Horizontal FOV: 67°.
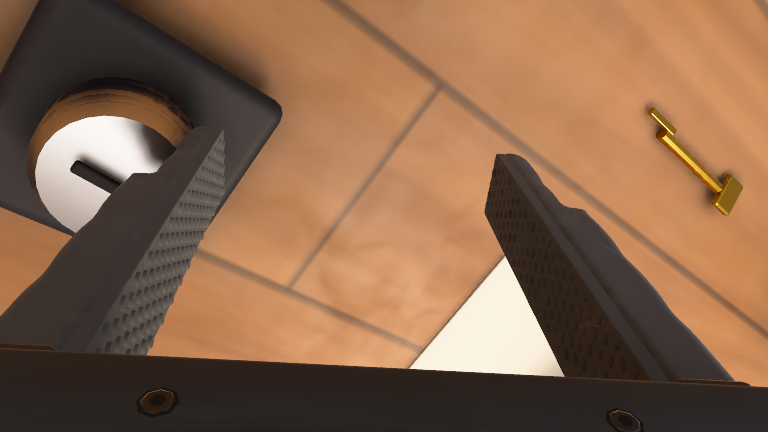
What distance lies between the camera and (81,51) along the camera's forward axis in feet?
0.619

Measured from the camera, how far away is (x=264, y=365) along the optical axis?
0.253 ft

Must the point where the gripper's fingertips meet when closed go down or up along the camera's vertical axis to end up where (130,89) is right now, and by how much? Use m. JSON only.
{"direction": "up", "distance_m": 0.025}

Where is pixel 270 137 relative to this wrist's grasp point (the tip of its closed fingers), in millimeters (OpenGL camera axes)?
(-38, 17, -32)

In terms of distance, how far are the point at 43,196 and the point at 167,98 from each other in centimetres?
5.0

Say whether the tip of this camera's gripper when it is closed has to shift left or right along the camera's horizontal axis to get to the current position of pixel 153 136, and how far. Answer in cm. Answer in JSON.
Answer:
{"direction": "left", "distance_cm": 6.3}

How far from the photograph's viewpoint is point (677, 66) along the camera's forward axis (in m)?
0.280

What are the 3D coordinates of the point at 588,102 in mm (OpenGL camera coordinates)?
(97, 54, -275)

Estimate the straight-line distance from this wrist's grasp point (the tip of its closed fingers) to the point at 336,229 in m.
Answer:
0.067

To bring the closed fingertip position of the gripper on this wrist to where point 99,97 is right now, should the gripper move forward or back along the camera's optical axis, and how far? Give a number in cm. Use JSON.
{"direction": "back", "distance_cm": 3.0}

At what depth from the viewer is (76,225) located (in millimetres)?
187

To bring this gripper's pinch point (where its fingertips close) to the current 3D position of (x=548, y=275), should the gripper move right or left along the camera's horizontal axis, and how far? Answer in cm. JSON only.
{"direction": "right", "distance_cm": 5.1}

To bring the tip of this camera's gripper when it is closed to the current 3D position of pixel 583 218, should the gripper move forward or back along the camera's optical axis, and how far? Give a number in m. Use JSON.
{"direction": "back", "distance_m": 0.046}

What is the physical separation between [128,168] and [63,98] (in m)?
0.031

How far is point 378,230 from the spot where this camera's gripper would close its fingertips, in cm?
7.3

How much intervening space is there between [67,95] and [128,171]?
0.032 metres

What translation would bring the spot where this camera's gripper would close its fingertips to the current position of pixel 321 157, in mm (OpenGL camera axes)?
(-18, 10, -43)

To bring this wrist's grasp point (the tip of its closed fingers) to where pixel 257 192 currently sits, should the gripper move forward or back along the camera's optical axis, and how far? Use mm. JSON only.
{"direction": "forward", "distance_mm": 42}

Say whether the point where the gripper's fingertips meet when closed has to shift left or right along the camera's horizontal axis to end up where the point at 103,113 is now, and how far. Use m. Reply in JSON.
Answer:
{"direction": "left", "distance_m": 0.075}

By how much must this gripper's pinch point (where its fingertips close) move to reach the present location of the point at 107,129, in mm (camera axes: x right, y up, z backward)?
(-75, 11, 32)
